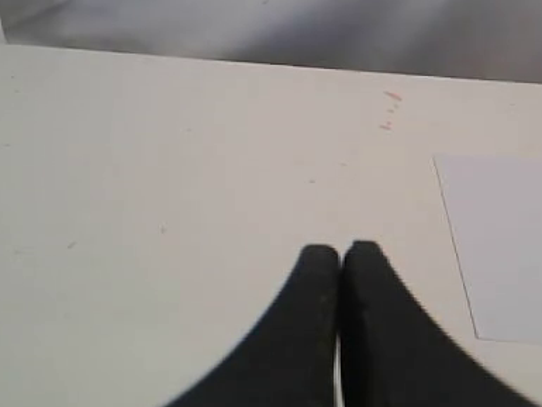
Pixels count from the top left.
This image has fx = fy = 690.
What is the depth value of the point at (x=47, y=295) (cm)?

41.3 cm

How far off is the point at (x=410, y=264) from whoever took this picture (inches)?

17.2 in

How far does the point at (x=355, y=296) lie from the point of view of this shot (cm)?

10.6 cm

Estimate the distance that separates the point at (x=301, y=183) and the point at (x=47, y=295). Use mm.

187 mm

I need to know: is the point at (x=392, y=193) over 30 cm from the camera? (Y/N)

Y

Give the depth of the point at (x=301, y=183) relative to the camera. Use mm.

509 mm

